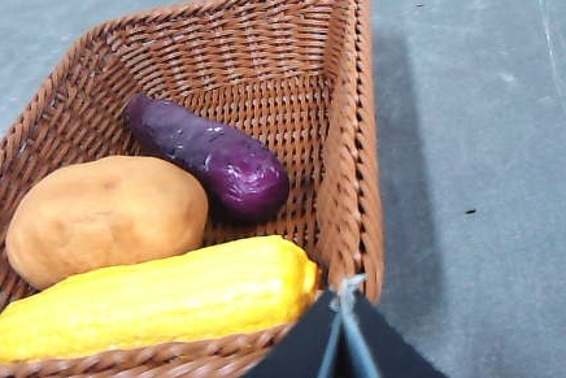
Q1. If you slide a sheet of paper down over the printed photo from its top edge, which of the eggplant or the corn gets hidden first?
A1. the eggplant

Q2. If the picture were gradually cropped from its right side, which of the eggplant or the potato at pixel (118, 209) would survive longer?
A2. the potato

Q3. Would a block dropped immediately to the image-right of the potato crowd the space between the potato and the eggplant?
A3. yes

